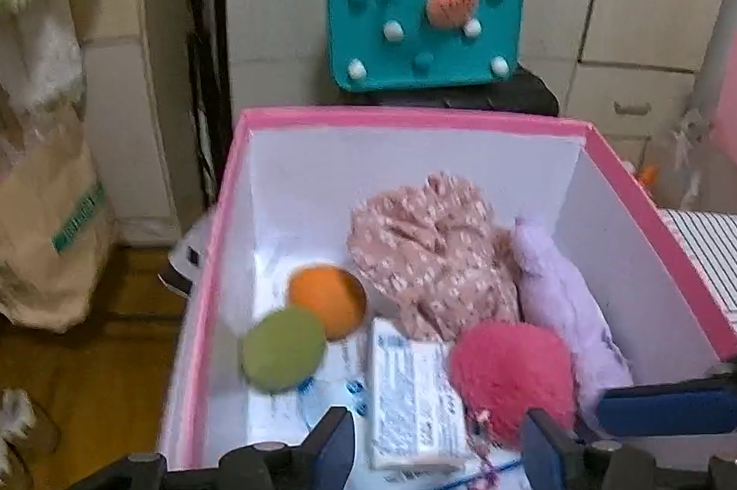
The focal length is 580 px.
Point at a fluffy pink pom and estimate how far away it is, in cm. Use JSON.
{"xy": [515, 378], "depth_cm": 24.3}
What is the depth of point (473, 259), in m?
0.265
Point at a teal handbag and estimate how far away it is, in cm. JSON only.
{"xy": [428, 14], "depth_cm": 73.5}
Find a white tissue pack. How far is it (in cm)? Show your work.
Location: (411, 402)
Endpoints: (372, 395), (456, 393)
Apparent span = sqrt((456 - 372)**2 + (395 - 393)**2) = 84 px
True span ~ 3.7 cm
Depth = focal length * true span / apparent span = 580 * 3.7 / 84 = 25.5 cm
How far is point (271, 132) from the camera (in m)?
0.289
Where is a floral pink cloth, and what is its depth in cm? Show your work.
Location: (428, 250)
Endpoints: (406, 185), (459, 337)
Apparent span = sqrt((459 - 406)**2 + (337 - 185)**2) = 161 px
True span ~ 7.7 cm
Depth = focal length * true span / apparent span = 580 * 7.7 / 161 = 27.7 cm
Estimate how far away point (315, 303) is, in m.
0.293
